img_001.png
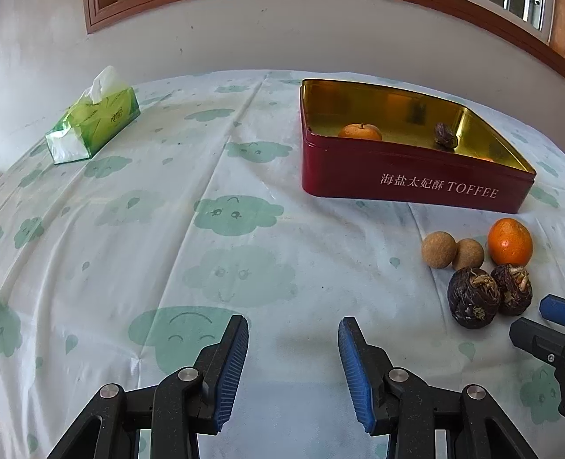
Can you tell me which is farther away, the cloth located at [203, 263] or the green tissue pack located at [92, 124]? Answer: The green tissue pack.
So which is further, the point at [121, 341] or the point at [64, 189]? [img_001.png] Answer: The point at [64, 189].
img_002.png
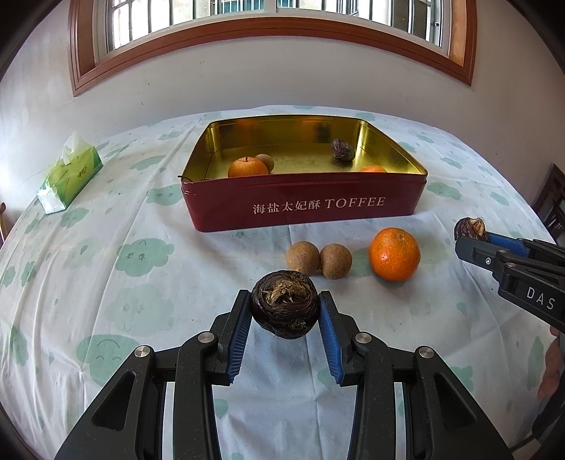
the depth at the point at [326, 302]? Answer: 4 inches.
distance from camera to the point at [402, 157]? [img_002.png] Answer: 9 inches.
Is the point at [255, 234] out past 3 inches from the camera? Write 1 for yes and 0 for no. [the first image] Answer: 1
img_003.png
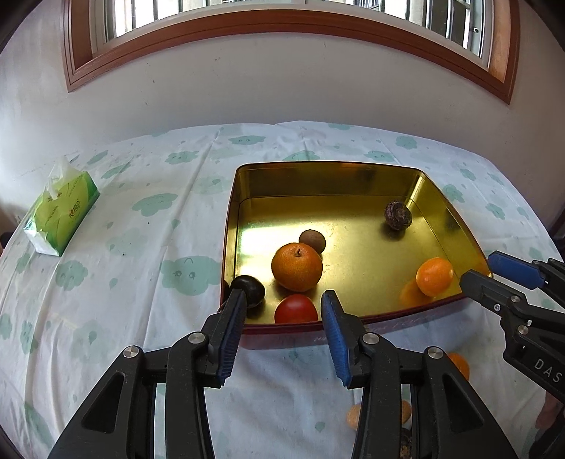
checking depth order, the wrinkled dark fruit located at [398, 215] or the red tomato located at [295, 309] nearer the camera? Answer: The red tomato.
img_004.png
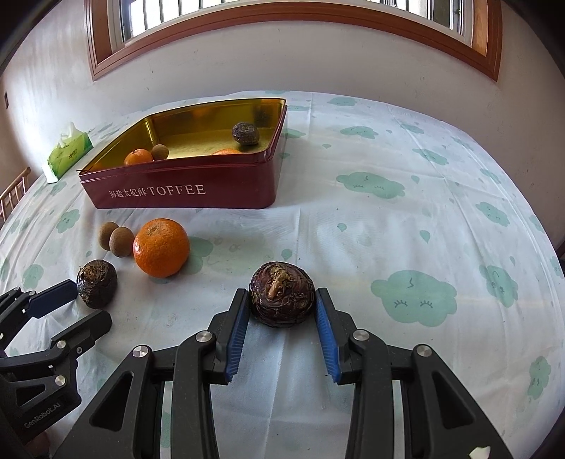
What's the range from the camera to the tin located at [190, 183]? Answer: 6 inches.
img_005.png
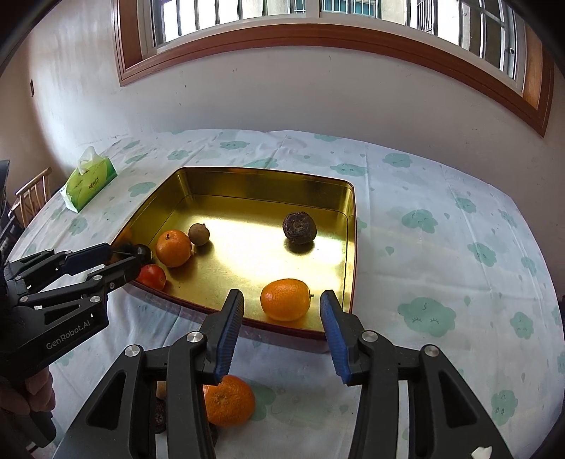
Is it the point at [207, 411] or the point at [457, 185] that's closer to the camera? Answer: The point at [207, 411].
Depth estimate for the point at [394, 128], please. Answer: 18 inches.
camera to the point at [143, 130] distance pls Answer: 28 inches.
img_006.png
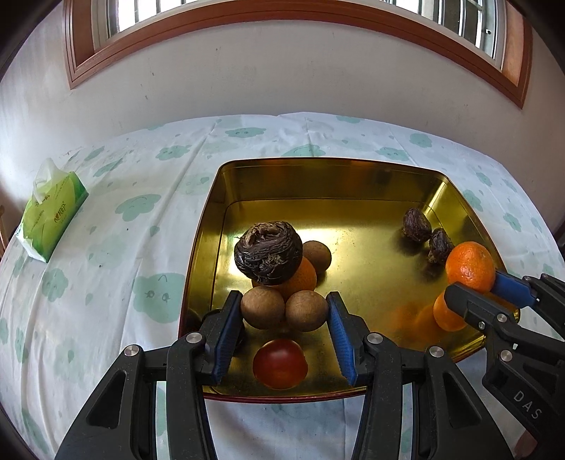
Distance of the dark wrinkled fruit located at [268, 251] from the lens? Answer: 4 inches.
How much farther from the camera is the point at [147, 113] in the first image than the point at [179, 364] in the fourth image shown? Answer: 13 inches.
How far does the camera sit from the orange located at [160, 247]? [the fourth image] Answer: 5 inches.
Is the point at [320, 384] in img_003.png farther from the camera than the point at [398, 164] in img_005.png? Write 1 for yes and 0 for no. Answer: 0
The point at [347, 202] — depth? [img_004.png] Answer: 7 inches.
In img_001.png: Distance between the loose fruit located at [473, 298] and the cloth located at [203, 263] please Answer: 7 inches.
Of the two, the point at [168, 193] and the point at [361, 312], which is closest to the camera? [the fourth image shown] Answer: The point at [361, 312].
